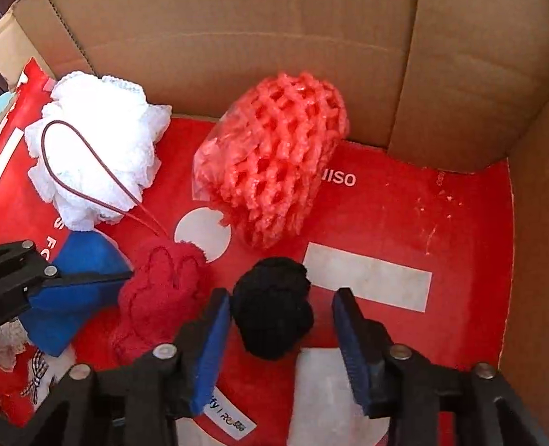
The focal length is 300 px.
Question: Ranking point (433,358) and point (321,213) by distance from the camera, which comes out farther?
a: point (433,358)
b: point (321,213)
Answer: b

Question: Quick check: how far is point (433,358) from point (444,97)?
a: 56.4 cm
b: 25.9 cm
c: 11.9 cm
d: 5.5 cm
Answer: c

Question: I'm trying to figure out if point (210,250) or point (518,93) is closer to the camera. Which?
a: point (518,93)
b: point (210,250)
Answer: a

